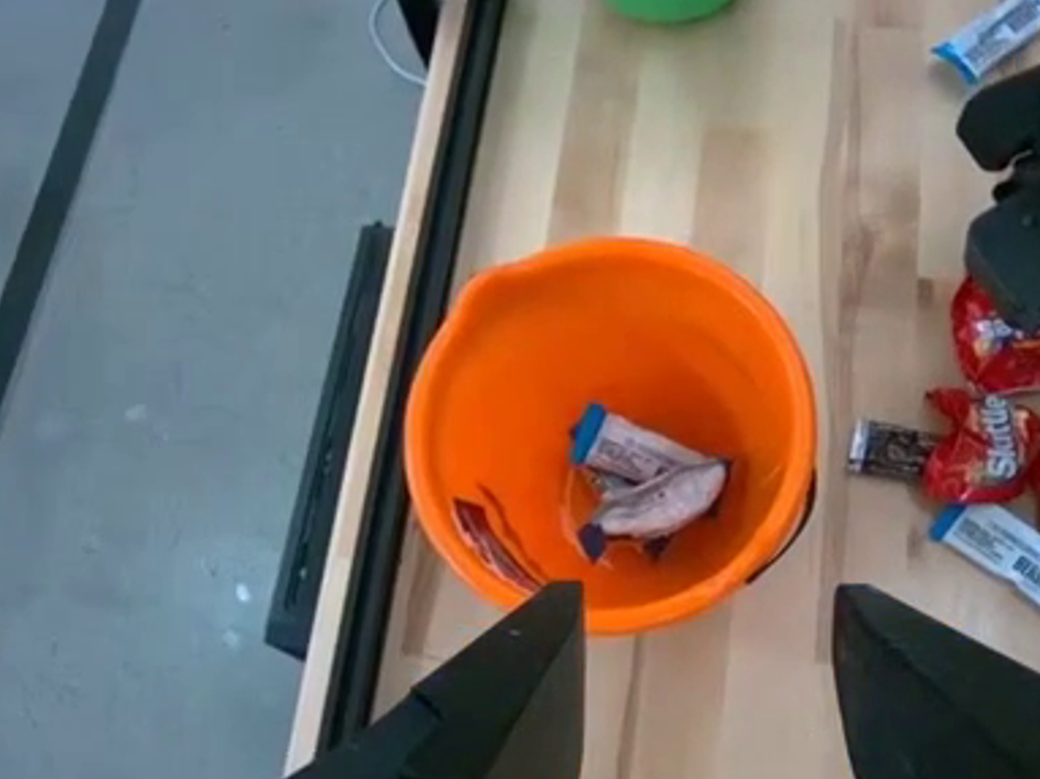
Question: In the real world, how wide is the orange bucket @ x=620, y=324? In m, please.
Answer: 0.166 m

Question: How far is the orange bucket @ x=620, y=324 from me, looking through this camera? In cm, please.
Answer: 41.0 cm

